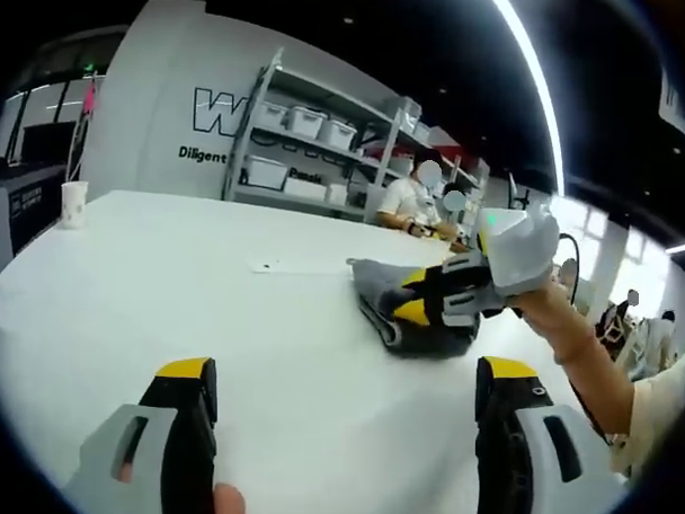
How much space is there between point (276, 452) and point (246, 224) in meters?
0.56

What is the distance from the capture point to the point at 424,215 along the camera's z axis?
5.371 feet

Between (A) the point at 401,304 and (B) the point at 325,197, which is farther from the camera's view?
(B) the point at 325,197

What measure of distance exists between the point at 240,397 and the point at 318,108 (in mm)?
2951

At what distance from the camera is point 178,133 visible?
5.605 ft

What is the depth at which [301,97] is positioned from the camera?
2235 millimetres

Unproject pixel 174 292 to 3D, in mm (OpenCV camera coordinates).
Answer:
(-199, 42, 229)

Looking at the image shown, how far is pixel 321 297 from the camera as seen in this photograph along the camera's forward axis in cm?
34.6

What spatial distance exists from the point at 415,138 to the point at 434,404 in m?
3.08

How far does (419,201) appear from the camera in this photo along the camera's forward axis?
1614 mm

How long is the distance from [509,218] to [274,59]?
218.9cm

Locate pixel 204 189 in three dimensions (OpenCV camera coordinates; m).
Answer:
(-1.433, -0.693, 2.114)

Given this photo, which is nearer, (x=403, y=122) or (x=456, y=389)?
(x=456, y=389)

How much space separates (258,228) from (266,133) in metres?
2.15

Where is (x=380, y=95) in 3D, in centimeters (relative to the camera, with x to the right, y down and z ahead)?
(53.8, -233.9, 285.6)

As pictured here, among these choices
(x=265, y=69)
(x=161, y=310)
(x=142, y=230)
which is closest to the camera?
(x=161, y=310)

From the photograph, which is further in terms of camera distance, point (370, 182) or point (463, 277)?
point (370, 182)

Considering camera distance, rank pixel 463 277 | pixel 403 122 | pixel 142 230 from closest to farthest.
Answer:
pixel 463 277
pixel 142 230
pixel 403 122

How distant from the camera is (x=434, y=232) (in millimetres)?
1638

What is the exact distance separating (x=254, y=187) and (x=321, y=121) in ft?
2.81

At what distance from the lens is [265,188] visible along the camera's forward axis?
206.9 centimetres

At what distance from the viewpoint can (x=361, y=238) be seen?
861mm

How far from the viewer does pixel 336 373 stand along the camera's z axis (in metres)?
0.20
